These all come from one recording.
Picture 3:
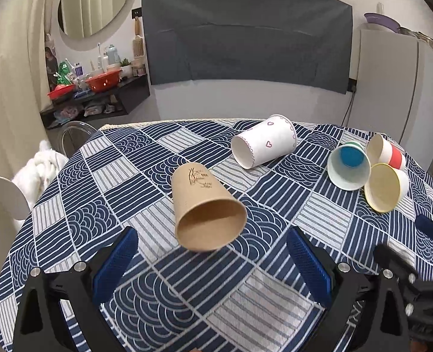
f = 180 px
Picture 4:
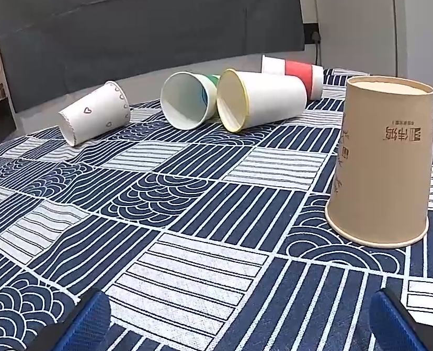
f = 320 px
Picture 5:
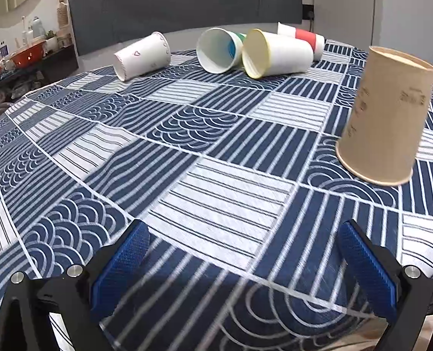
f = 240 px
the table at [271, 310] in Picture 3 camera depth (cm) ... 13
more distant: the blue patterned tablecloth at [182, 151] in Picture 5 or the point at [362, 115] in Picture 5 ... blue patterned tablecloth at [182, 151] in Picture 5
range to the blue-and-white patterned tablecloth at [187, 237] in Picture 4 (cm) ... 20
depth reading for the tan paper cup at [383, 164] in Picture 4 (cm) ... 15
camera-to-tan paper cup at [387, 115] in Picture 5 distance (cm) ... 11
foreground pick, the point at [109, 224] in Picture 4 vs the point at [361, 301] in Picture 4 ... point at [361, 301] in Picture 4
